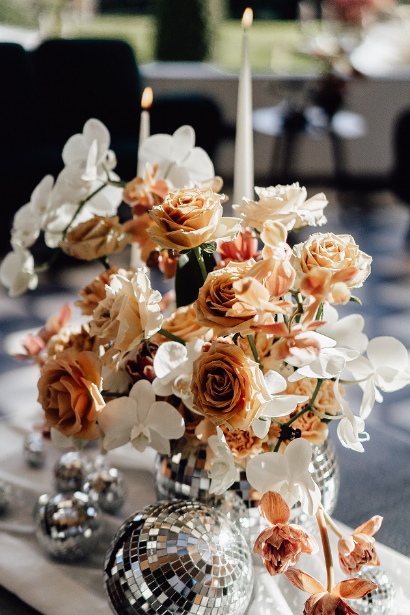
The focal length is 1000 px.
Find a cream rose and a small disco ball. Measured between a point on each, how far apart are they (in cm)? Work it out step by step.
Cream rose: pixel (126, 316), depth ≈ 85.7 cm
Small disco ball: pixel (198, 482), depth ≈ 98.2 cm
Offset across the image ≈ 17.5 cm
Depth offset = 98.2 − 85.7 = 12.5 cm
Distance = √(offset across the image² + depth offset²) = √(17.5² + 12.5²) = 21.5 cm
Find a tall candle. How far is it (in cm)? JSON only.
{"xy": [243, 123], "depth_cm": 102.6}
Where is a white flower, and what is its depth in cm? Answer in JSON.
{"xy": [283, 207], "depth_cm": 90.8}
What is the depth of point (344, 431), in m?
0.882
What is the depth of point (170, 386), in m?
0.898
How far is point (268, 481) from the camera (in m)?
0.868
